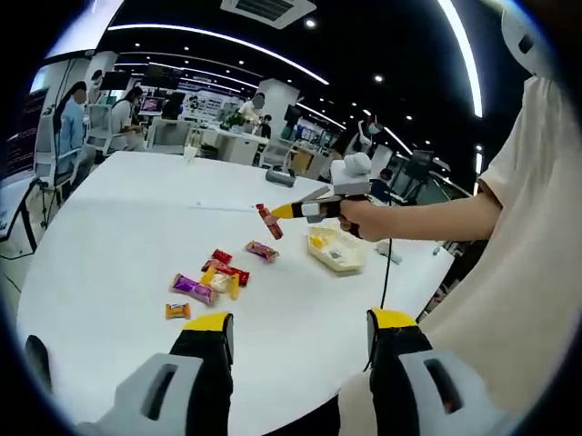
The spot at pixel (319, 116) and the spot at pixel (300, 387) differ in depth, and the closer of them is the spot at pixel (300, 387).
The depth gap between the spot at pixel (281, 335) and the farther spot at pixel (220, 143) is 285.3 centimeters.
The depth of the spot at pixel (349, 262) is 58.0 centimeters.
